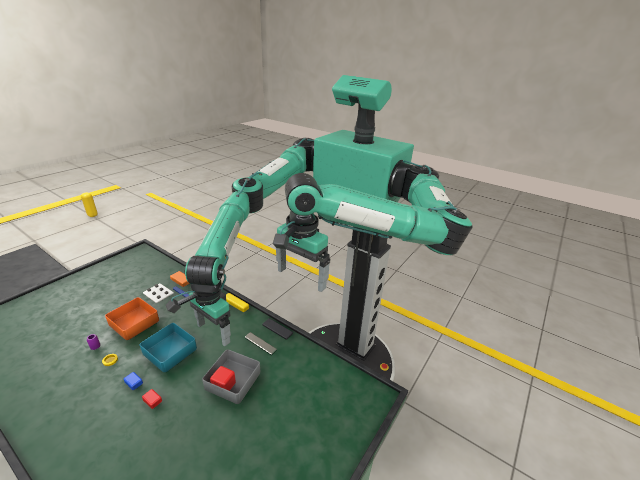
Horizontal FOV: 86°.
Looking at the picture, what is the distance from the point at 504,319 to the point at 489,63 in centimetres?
440.9

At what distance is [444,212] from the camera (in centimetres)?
79.7

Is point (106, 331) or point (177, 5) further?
point (177, 5)

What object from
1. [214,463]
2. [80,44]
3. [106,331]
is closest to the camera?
[214,463]

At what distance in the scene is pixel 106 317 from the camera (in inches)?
48.59

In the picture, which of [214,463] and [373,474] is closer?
[214,463]

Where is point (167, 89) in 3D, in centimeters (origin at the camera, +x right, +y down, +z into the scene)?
(-274.4, -270.8, 619.8)

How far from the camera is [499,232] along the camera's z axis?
3911mm

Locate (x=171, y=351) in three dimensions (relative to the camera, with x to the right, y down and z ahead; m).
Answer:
(-0.506, 0.380, 1.174)

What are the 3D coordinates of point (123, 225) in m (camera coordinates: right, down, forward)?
(-2.096, -0.155, 3.675)

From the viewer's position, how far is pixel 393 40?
235.73 inches

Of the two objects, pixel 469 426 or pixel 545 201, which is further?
pixel 545 201

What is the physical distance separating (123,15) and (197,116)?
77.17 inches

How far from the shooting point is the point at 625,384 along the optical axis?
2.221 metres

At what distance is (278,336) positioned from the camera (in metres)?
1.257

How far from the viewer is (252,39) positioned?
7339 millimetres

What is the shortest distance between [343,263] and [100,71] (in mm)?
4962

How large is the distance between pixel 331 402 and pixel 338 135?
37.27 inches

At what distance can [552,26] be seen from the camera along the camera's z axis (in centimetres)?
472.8

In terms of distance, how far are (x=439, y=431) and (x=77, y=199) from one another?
4.476 m

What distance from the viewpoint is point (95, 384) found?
1.059 m

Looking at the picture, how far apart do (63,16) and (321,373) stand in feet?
19.971

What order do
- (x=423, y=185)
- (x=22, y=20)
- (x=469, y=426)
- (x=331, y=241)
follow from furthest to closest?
(x=22, y=20), (x=331, y=241), (x=469, y=426), (x=423, y=185)
